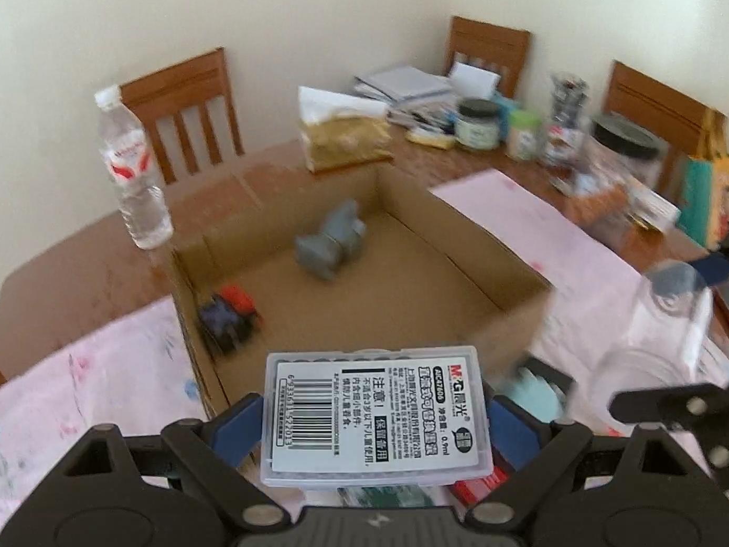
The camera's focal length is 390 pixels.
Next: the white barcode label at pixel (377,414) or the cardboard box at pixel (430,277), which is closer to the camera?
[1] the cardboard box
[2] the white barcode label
[2]
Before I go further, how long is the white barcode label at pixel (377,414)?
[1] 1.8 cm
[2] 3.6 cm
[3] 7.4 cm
[3]
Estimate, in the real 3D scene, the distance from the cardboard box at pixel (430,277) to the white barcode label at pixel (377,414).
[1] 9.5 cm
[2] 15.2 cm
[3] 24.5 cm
[3]
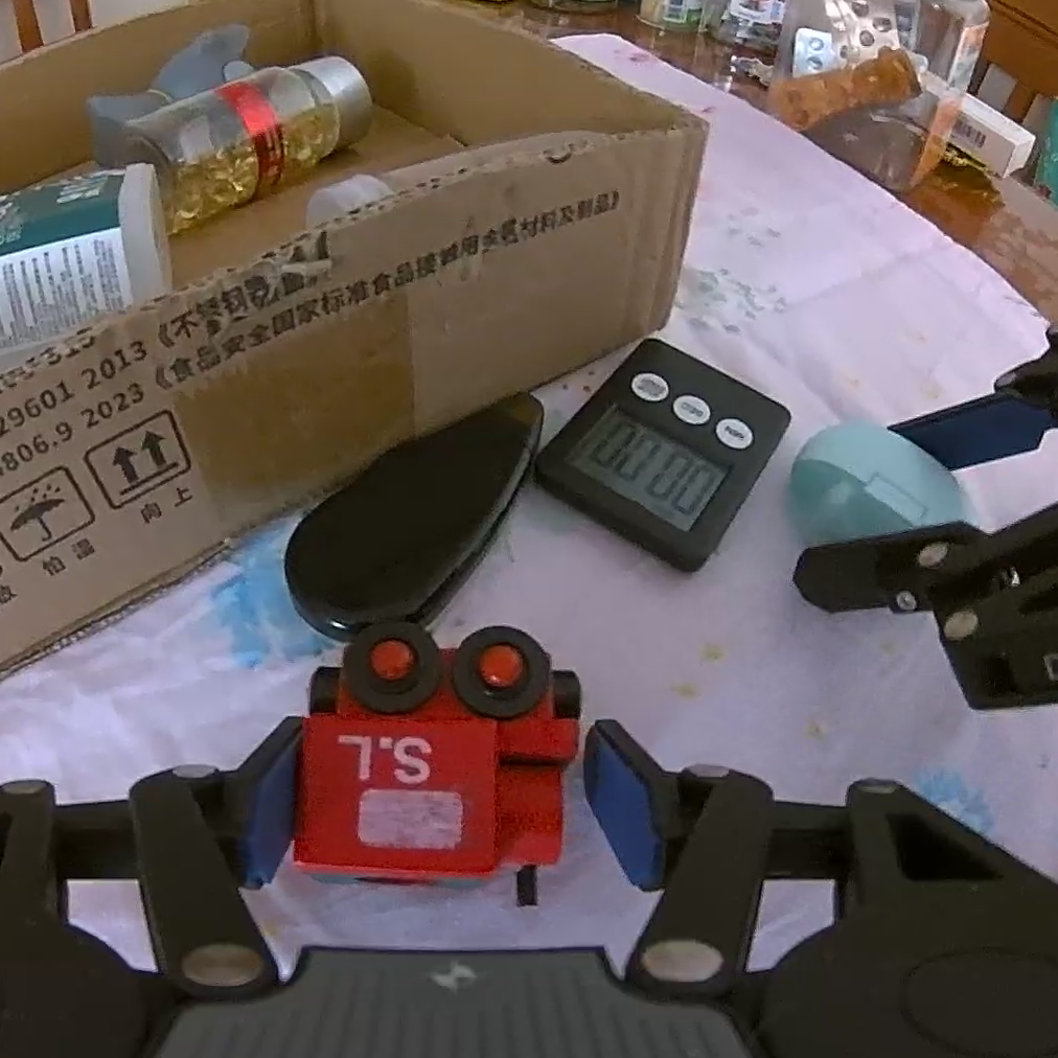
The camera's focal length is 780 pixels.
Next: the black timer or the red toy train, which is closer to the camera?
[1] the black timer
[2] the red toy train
[2]
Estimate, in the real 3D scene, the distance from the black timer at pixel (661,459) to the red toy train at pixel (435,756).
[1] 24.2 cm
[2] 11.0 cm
[2]
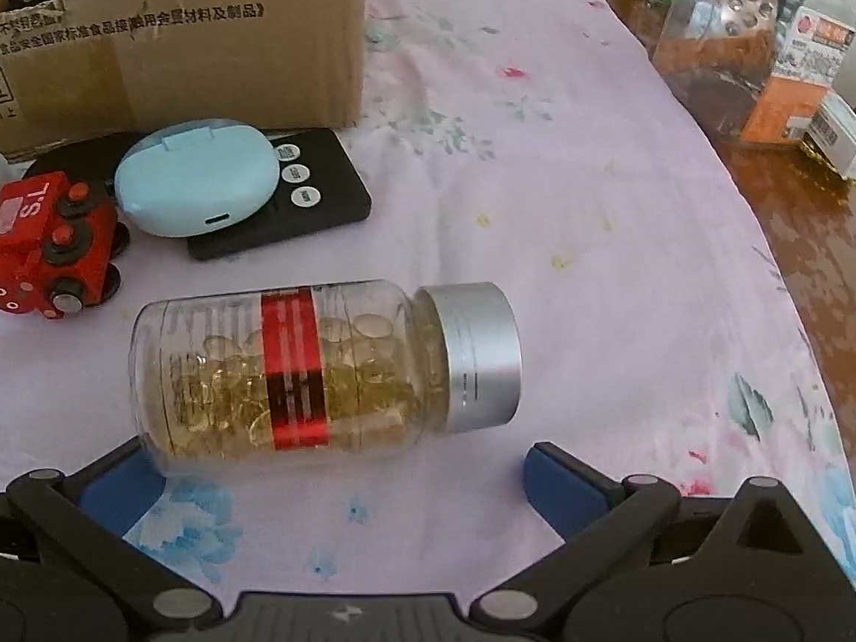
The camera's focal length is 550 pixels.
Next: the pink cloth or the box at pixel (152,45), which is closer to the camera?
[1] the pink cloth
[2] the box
[2]
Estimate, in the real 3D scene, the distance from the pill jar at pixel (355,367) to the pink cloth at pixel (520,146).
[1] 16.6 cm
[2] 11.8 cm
[1]
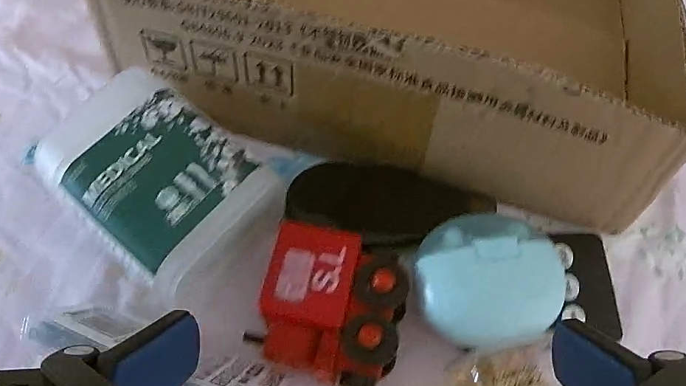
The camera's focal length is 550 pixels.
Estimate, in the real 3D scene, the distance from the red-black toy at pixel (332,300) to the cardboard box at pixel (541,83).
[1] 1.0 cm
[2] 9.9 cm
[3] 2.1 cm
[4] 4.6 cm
[2]
